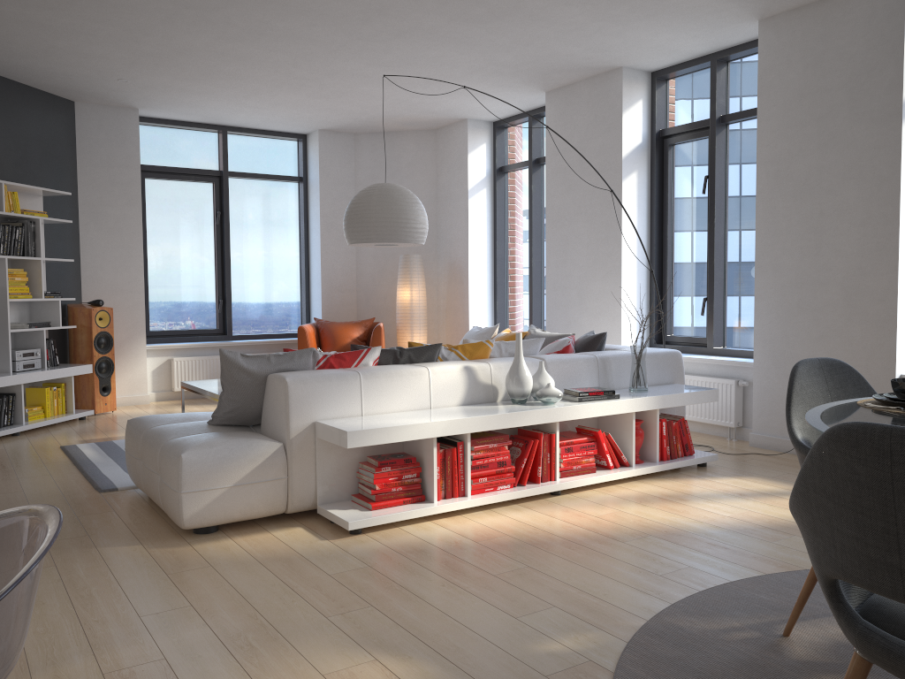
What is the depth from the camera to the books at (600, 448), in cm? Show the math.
Edges: (586, 426), (610, 469)
True span parallel to the image plane: about 29.2 cm
Span in the image = sqrt((610 - 586)^2 + (469 - 426)^2) = 49 px
Focal length: about 780 px
Distance = focal length * true span / span in the image = 780 * 29.2 / 49 = 464.8 cm
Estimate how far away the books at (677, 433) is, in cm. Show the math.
Edges: (672, 414), (683, 456)
True span parallel to the image plane: about 27.6 cm
Span in the image = sqrt((683 - 672)^2 + (456 - 414)^2) = 43 px
Distance = focal length * true span / span in the image = 780 * 27.6 / 43 = 500.7 cm
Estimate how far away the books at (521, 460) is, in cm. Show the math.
Edges: (520, 435), (514, 487)
True span parallel to the image plane: about 28.3 cm
Span in the image = sqrt((520 - 514)^2 + (487 - 435)^2) = 52 px
Distance = focal length * true span / span in the image = 780 * 28.3 / 52 = 424.5 cm
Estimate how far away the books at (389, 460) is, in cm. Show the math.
Edges: (367, 462), (415, 457)
True span parallel to the image plane: about 24.3 cm
Span in the image = sqrt((415 - 367)^2 + (462 - 457)^2) = 48 px
Distance = focal length * true span / span in the image = 780 * 24.3 / 48 = 394.9 cm
